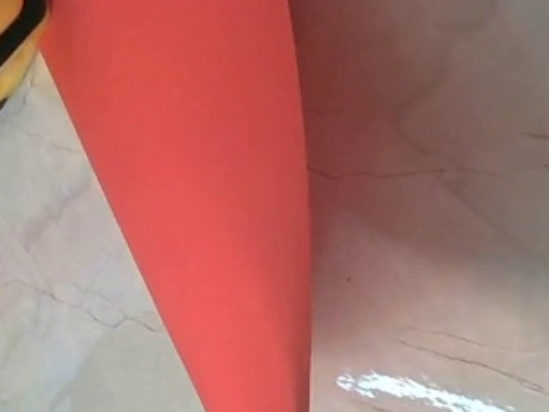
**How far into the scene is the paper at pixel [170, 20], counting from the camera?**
121 millimetres

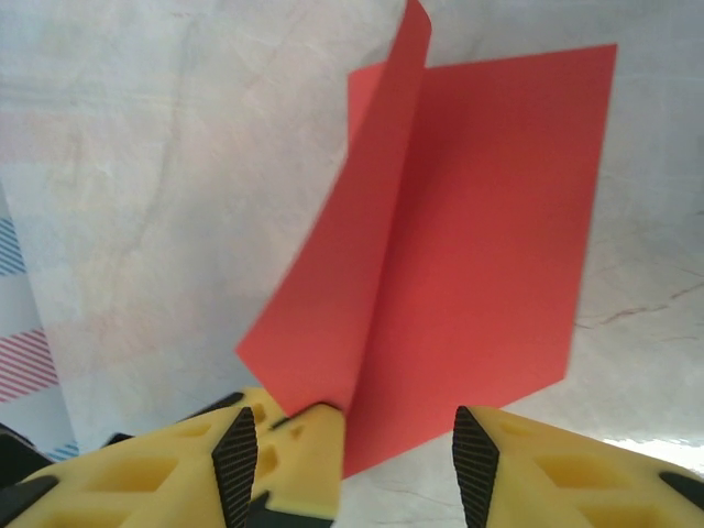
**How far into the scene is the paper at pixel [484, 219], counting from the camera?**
145 millimetres

